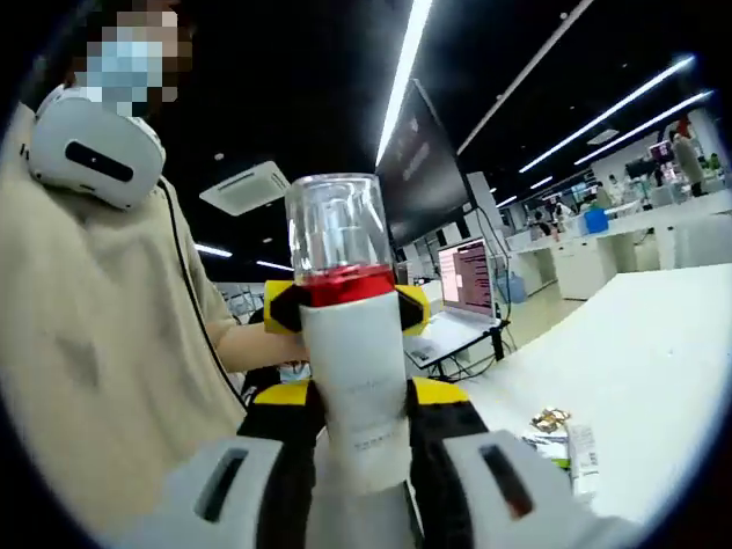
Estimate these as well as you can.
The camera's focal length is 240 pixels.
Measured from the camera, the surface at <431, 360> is 0.56 meters away.
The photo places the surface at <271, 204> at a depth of 3.27 meters.
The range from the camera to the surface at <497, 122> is 2.78 meters.
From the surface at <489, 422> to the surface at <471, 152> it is 4.54 meters.
